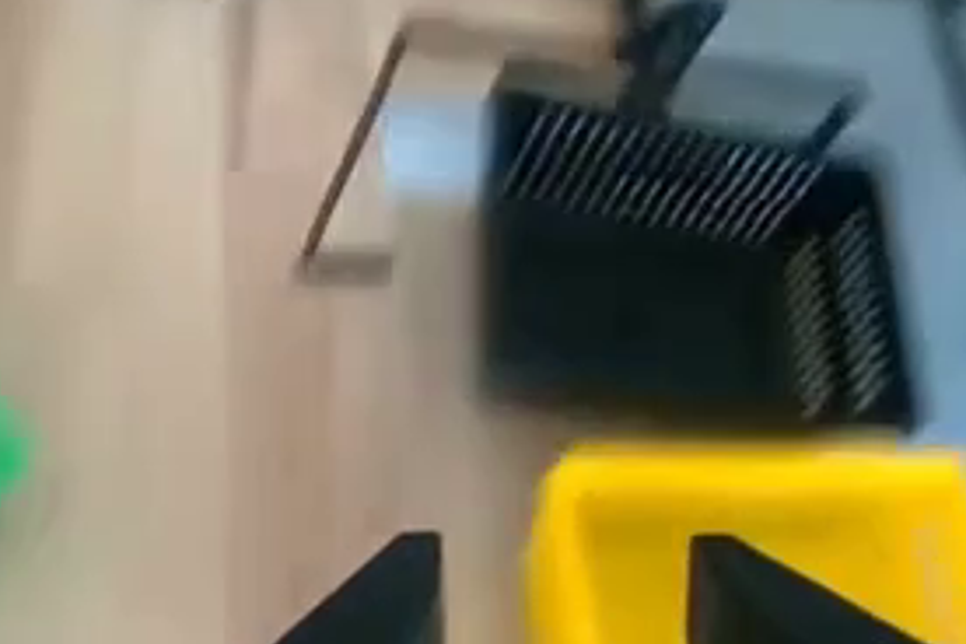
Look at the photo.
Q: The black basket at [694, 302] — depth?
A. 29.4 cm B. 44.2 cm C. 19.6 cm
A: B.
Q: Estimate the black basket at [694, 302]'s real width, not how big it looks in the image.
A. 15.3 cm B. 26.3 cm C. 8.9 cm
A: A.
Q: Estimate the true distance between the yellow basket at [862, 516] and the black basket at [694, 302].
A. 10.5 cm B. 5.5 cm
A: A.
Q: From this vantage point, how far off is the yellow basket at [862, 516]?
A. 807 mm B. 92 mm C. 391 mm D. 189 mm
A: C.
